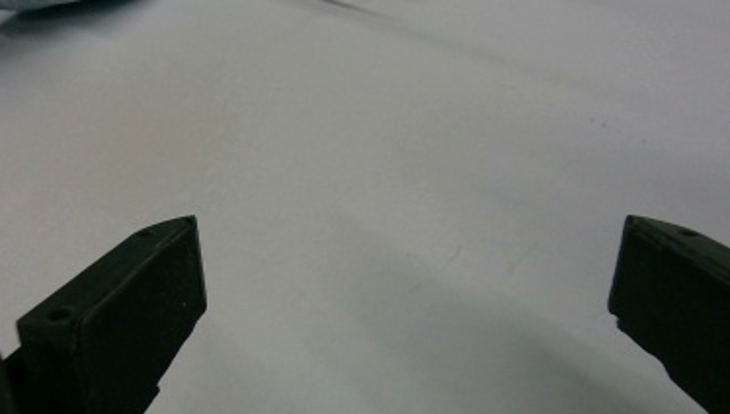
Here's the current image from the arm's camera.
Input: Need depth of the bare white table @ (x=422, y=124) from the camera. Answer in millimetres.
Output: 189 millimetres
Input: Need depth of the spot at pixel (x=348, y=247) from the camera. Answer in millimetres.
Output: 160 millimetres
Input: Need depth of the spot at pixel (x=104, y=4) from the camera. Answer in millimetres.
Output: 350 millimetres
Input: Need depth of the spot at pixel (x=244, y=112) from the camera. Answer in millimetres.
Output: 222 millimetres
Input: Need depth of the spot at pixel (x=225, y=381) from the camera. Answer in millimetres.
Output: 140 millimetres
